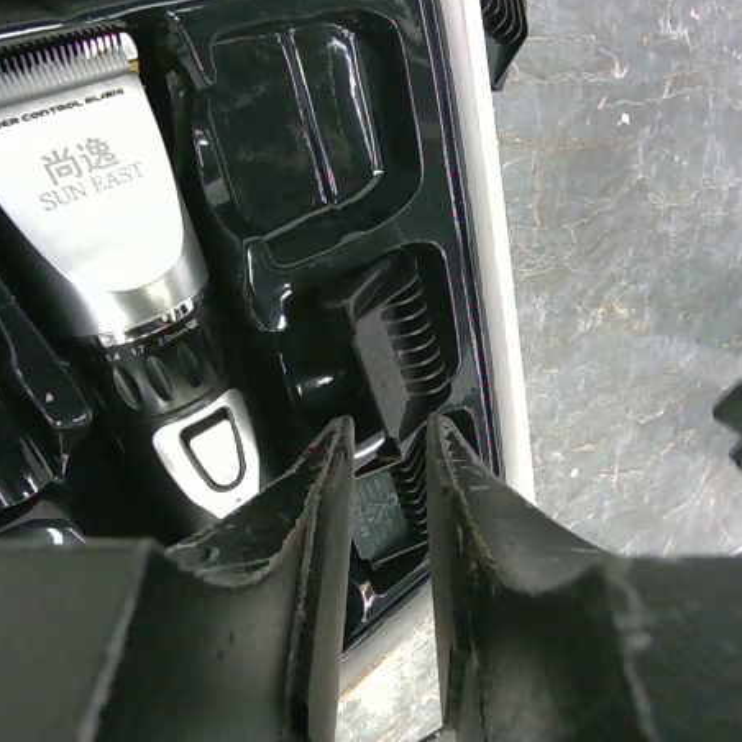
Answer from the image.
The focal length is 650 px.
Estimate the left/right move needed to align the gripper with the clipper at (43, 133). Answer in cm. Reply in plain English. The lateral offset of the clipper at (43, 133) from the gripper fingertips is 6.9 cm left.
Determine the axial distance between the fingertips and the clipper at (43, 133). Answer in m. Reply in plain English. Ignoring sideways offset, the clipper at (43, 133) is ahead of the fingertips along the gripper's pointing direction by 0.034 m.
